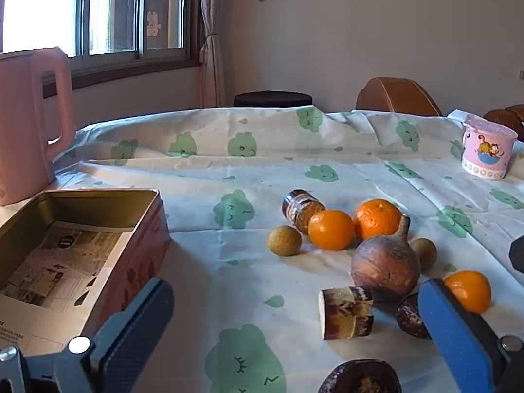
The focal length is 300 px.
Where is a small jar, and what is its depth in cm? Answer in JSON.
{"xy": [299, 204], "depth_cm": 26.4}
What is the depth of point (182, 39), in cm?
197.3
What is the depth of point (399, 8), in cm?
204.6
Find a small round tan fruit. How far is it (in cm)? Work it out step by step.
Pixel: (283, 241)
Edges: (267, 241), (301, 241)
Size in the image = 301 - 267 = 34 px
Real size ≈ 2.8 cm
Depth = focal length · real size / size in the image = 300 · 2.8 / 34 = 24.7 cm
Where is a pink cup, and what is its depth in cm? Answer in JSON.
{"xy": [488, 143], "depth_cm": 40.3}
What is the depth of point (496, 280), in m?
0.206
